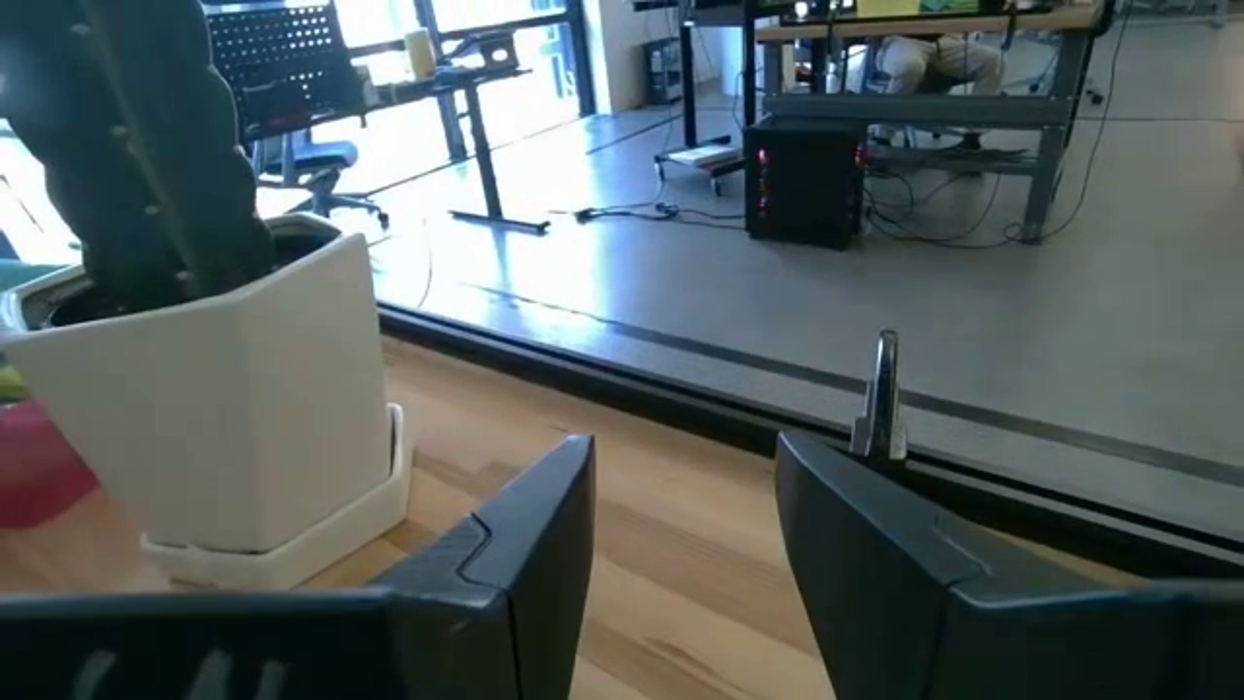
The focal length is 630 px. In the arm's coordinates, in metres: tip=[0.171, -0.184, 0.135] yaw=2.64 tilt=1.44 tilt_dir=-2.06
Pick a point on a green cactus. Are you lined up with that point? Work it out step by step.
Green cactus: pixel (113, 90)
Going straight down, the gripper lands: below the image
Error right in the image ≈ -0.185 m
Error up in the image ≈ 0.144 m
Image right, in the arm's axes = (cos(yaw), sin(yaw)) = (cos(2.64), sin(2.64)) = (-0.877, 0.481)
Image up, in the arm's axes = (-sin(yaw), cos(yaw)) = (-0.481, -0.877)
Move = error right × image right + error up × image up = -0.185 × (-0.877, 0.481) + 0.144 × (-0.481, -0.877) = (0.093, -0.215) m
Target = tip + move = (0.171, -0.184) + (0.093, -0.215) = (0.264, -0.399) m
Distance to move = √(0.093² + (-0.215)²) = 0.234 m
Lined up (within 0.02 m)? 0.234 ≥ 0.02, so no
